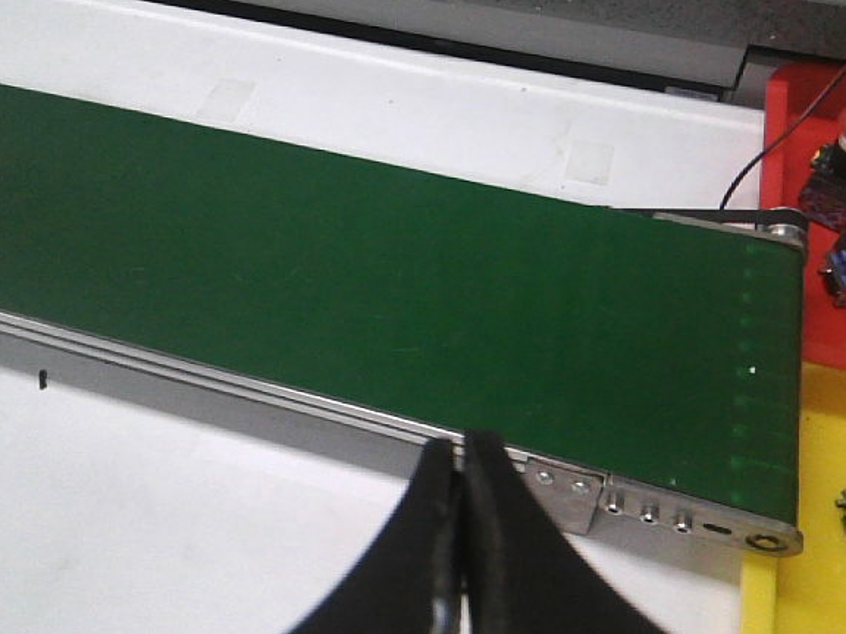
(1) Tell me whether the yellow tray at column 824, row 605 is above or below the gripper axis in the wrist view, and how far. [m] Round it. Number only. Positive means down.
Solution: 0.18
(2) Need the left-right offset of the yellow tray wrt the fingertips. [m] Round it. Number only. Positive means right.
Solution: 0.16
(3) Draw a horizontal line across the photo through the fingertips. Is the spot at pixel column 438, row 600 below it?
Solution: yes
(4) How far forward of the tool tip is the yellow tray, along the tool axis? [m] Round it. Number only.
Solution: 0.17
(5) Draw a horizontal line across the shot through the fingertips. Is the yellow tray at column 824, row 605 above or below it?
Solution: below
